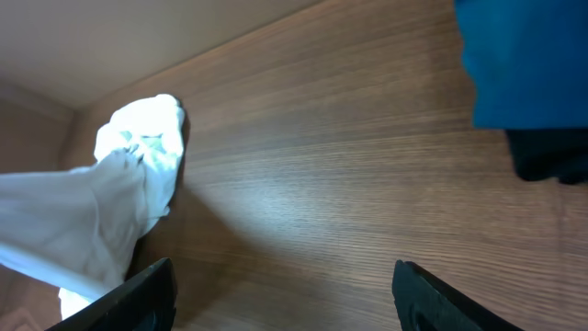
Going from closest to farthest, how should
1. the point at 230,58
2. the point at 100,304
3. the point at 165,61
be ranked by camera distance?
the point at 100,304, the point at 230,58, the point at 165,61

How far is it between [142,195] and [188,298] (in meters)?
0.177

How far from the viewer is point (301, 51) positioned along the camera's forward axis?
1.398 ft

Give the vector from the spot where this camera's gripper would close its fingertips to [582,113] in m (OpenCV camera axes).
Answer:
(0.160, -0.063, 0.068)

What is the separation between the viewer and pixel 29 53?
0.655 meters

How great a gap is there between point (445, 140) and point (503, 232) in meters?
0.092

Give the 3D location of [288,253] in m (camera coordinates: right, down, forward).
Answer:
(-0.003, 0.099, 0.334)

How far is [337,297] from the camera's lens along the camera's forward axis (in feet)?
0.945

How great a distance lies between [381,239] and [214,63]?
1.416ft

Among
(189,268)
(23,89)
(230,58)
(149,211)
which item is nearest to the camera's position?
(189,268)

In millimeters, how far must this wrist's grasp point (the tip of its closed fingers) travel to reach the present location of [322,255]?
227

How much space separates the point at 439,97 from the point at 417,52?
63 mm

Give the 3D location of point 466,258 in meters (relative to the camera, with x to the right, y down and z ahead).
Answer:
(0.142, 0.077, 0.240)

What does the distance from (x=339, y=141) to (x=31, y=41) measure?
2.267ft

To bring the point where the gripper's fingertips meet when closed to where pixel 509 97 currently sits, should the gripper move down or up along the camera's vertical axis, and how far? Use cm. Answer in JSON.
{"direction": "up", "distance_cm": 7.8}

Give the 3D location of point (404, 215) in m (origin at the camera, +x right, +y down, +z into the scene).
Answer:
(0.106, 0.048, 0.278)

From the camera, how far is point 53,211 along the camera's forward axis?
1.084ft

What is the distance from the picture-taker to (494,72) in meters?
0.204

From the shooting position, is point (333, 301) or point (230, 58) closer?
point (333, 301)

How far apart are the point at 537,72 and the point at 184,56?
58.4 cm

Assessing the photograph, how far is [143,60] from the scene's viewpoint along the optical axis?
63.0 cm

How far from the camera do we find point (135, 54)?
0.615 meters

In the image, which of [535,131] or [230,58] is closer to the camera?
[535,131]

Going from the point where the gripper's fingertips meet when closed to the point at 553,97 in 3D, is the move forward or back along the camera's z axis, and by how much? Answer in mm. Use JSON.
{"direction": "forward", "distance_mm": 77}

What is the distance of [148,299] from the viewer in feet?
0.246

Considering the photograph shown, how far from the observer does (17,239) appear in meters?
0.303

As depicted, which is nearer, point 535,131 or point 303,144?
point 535,131
